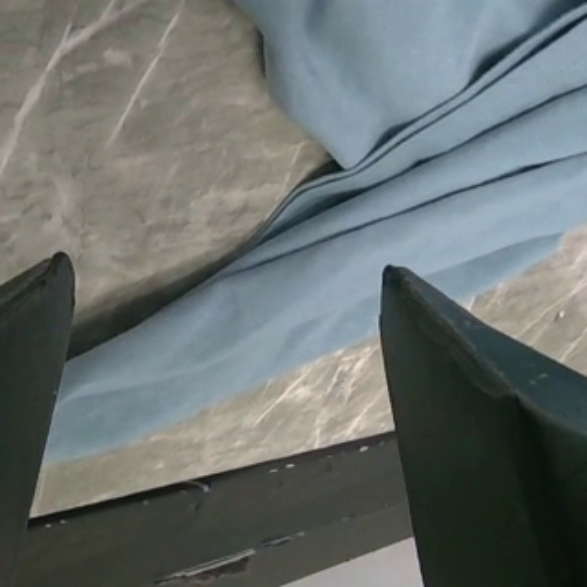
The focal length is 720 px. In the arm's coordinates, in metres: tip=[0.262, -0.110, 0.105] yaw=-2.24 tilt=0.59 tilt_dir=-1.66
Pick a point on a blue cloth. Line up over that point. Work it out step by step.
Blue cloth: at (525, 0)
Spot straight below the gripper: (85, 99)
Error right in the image ≈ 0.145 m
Error up in the image ≈ 0.020 m
Image right, in the arm's axes = (cos(yaw), sin(yaw)) = (cos(-2.24), sin(-2.24)) = (-0.620, -0.784)
Image up, in the arm's axes = (-sin(yaw), cos(yaw)) = (0.784, -0.620)
Move = error right × image right + error up × image up = 0.145 × (-0.620, -0.784) + 0.020 × (0.784, -0.620) = (-0.074, -0.126) m
Target = tip + move = (0.262, -0.110) + (-0.074, -0.126) = (0.188, -0.236) m
Length of the move = √((-0.074)² + (-0.126)²) = 0.146 m
Lined up already (within 0.02 m)? 0.146 ≥ 0.02, so no
